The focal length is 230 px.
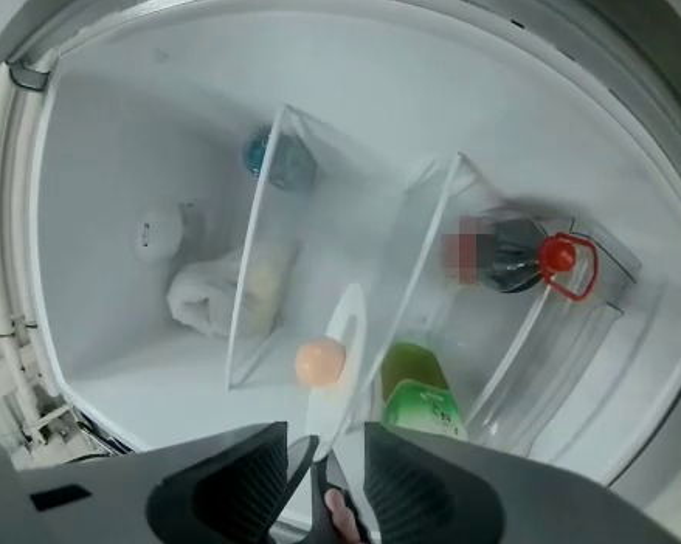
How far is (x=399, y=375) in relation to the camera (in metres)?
0.367

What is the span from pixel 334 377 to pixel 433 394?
24.7 cm

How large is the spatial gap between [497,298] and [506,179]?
0.794 ft

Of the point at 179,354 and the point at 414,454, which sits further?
the point at 179,354

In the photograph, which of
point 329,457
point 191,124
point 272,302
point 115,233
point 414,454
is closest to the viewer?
point 414,454

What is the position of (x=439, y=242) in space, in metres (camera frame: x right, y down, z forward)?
(0.206, -0.065, 0.482)

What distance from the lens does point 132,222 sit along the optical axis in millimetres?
283

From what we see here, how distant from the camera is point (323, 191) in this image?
1.740 ft

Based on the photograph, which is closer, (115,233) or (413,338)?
(115,233)

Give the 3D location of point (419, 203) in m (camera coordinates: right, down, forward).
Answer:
(0.157, -0.138, 0.464)

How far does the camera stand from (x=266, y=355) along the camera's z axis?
17.42 inches

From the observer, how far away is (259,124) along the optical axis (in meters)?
0.312

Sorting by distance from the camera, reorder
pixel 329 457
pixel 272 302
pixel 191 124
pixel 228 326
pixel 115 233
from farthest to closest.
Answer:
pixel 272 302 > pixel 228 326 > pixel 191 124 > pixel 115 233 > pixel 329 457

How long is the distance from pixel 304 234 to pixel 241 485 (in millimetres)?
524

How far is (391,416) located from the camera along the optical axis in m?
0.296

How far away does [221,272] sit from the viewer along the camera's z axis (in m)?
0.432

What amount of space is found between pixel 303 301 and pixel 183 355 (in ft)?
1.001

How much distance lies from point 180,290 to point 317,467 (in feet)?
1.231

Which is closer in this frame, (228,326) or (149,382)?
(149,382)

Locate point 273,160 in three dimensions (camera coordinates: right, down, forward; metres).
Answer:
(-0.082, -0.145, 0.287)

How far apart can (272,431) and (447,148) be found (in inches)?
11.74

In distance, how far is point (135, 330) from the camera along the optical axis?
1.053ft

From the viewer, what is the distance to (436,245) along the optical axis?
487mm
